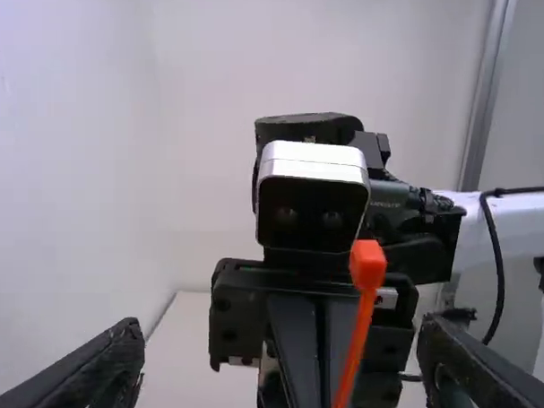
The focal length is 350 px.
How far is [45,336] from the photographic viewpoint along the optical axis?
54.4 centimetres

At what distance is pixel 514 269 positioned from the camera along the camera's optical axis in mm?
933

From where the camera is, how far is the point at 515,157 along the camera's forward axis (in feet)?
2.654

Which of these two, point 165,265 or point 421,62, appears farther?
point 165,265

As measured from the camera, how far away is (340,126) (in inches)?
8.08

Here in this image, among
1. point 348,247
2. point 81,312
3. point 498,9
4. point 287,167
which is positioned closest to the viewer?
point 287,167

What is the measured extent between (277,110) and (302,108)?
2.45 inches

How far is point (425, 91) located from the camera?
813 mm

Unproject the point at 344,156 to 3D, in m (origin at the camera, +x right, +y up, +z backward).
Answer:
(0.028, 0.018, -0.133)

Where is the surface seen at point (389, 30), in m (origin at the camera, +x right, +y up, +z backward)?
(0.266, 0.392, -0.783)

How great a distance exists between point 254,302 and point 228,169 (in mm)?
787

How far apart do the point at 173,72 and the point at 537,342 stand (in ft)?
4.110

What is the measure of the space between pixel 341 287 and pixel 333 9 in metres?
0.791

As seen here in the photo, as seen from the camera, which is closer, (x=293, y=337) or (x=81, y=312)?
(x=293, y=337)

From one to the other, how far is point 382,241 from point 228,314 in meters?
0.126

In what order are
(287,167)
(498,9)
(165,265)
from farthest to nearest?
(165,265) → (498,9) → (287,167)

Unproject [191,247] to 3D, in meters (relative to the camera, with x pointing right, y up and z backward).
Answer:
(-0.231, -0.126, -1.011)

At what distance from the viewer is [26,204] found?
0.509m

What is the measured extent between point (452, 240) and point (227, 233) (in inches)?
30.66

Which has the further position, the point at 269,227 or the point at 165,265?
the point at 165,265

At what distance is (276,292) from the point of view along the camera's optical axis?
15.6cm

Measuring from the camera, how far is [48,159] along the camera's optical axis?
54.9 cm

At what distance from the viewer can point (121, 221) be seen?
0.760 metres
